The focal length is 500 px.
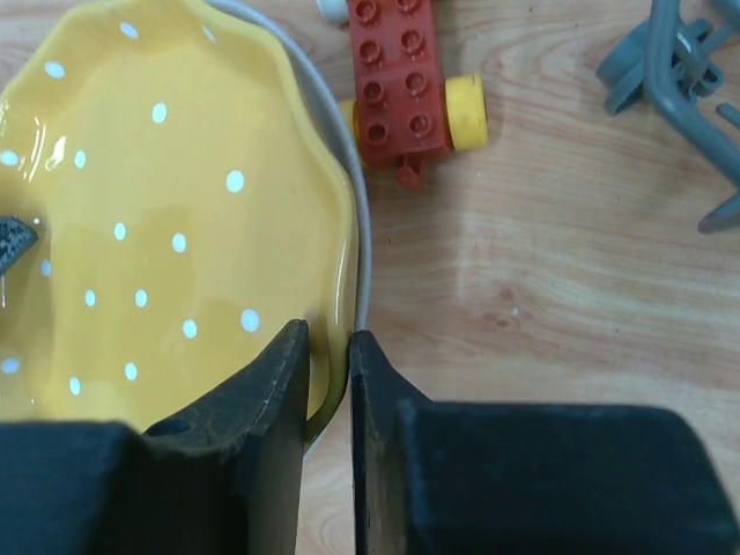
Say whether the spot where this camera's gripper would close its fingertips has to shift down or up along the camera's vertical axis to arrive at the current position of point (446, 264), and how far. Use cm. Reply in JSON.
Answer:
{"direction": "up", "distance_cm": 2.3}

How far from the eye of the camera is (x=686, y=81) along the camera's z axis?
0.152 meters

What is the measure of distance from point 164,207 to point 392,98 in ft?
0.303

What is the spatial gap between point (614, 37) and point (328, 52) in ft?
0.382

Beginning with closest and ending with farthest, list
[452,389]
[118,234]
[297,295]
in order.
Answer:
1. [297,295]
2. [118,234]
3. [452,389]

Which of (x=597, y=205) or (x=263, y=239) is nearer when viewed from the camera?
(x=263, y=239)

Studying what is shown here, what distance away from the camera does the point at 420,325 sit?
0.683ft

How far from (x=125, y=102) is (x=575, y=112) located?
17.2cm

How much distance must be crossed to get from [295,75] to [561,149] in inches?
4.29

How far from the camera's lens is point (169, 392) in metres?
0.174

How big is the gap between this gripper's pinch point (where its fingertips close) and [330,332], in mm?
14

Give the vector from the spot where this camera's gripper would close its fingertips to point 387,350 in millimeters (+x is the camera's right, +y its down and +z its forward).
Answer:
(20, 14, 63)

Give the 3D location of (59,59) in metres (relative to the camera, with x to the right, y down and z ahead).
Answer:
(-0.120, -0.084, 0.184)

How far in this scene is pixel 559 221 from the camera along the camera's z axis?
7.62 inches

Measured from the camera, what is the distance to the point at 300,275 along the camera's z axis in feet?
0.488

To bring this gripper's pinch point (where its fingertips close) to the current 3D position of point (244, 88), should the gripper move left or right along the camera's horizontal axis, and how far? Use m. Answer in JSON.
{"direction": "left", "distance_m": 0.028}

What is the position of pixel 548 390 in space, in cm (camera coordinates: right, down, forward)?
(6.8, 4.3, 19.3)

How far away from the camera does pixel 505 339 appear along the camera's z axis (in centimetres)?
19.8

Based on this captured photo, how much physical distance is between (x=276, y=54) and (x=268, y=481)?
0.117m

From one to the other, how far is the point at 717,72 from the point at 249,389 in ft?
0.542

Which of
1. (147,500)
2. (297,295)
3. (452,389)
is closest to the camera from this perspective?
(147,500)

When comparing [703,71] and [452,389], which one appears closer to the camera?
[703,71]

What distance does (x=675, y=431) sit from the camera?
3.6 cm

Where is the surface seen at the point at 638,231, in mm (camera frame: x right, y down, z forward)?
(99, -17, 186)

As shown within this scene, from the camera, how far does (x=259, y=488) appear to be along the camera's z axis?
2.71 inches

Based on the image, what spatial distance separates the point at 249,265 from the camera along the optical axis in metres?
0.158

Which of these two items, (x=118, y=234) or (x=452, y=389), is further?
(x=452, y=389)
